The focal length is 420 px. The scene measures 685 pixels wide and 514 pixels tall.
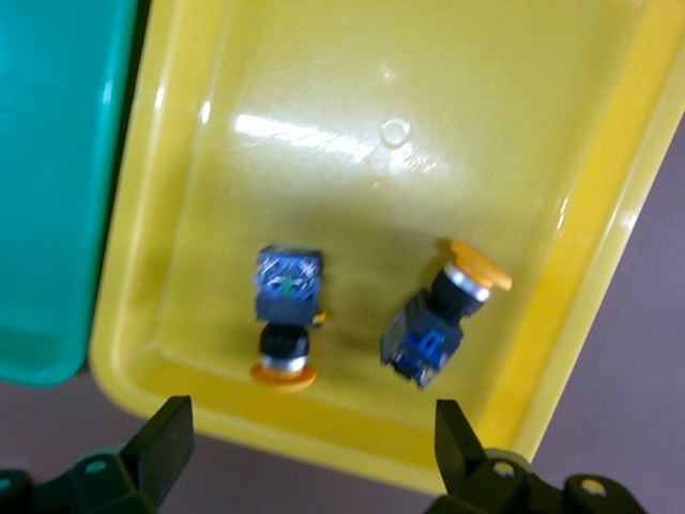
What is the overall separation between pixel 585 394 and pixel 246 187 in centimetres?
24.9

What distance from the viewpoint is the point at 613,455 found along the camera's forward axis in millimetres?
271

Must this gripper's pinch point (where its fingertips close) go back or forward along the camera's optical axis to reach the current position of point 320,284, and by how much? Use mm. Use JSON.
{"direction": "forward", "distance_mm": 64}

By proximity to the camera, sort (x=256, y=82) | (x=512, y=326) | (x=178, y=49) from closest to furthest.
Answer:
(x=178, y=49) → (x=256, y=82) → (x=512, y=326)

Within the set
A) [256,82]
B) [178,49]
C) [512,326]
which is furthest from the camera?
[512,326]

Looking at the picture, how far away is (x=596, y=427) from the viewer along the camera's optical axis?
10.55 inches

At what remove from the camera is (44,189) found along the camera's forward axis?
0.800 ft

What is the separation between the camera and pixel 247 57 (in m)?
0.23

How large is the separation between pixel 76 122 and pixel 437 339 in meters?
0.24

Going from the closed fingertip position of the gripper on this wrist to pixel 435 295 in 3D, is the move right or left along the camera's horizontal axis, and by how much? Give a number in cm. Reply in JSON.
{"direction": "right", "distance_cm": 6.0}

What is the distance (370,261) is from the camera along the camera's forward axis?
248 millimetres

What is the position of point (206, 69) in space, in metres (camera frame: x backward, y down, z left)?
(-0.227, -0.105, 0.077)

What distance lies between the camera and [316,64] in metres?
0.23

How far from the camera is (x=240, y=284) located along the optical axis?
0.831ft

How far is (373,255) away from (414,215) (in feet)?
0.11

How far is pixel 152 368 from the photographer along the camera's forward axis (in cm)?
25.3

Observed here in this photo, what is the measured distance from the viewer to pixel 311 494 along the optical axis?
0.918 ft

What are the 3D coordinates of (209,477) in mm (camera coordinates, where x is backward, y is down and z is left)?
(-278, 148, 92)

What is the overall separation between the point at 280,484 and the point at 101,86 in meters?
0.26

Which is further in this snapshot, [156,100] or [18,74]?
[18,74]

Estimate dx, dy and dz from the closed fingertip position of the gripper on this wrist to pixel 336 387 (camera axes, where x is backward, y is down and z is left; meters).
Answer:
(-0.101, 0.022, -0.005)

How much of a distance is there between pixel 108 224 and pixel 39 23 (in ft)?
0.38

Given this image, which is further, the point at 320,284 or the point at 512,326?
the point at 512,326

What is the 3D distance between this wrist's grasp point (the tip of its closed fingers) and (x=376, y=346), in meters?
0.10

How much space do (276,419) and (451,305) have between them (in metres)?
0.13

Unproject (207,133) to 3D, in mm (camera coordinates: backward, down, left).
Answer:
(-236, -72, 79)

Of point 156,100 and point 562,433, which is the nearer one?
point 156,100
